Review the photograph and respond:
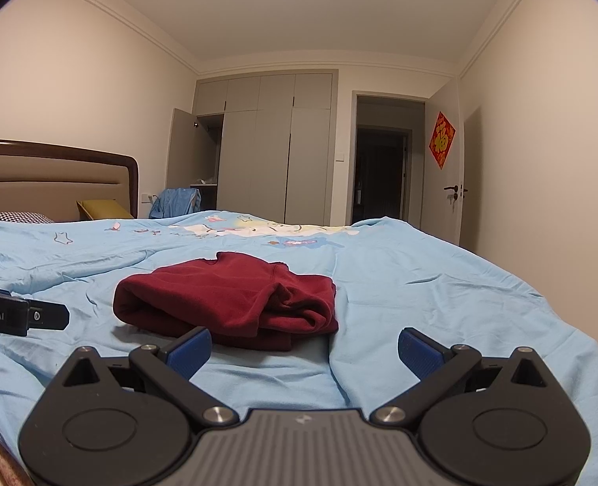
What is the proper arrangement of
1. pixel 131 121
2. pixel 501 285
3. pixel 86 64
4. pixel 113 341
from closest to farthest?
pixel 113 341, pixel 501 285, pixel 86 64, pixel 131 121

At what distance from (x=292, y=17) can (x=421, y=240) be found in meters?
2.634

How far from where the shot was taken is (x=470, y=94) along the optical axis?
242.4 cm

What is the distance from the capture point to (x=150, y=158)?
8.586 feet

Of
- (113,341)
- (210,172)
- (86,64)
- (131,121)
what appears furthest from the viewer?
(210,172)

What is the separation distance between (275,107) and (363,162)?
1834mm

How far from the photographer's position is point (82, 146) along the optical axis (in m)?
1.751

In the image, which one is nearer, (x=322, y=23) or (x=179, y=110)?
(x=322, y=23)

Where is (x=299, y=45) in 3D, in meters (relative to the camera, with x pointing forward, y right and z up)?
(2.784, -0.001, 2.257)

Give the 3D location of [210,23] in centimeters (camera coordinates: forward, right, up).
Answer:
(228.9, -92.3, 228.4)

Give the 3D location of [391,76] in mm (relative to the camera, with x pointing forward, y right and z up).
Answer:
(2799, 1026, 1888)

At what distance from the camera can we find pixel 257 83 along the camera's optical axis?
9.916 ft

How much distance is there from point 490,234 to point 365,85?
2048mm

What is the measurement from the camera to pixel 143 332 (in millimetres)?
281

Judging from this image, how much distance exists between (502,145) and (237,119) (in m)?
2.732

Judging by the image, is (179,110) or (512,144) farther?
(179,110)

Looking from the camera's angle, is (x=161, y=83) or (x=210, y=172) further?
(x=210, y=172)

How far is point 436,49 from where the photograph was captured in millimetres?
2417

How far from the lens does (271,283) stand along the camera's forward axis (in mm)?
313

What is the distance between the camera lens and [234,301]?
0.287 m

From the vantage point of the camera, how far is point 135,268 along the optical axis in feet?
1.777

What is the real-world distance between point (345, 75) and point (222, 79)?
57.51 inches

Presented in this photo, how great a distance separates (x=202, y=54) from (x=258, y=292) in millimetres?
3704
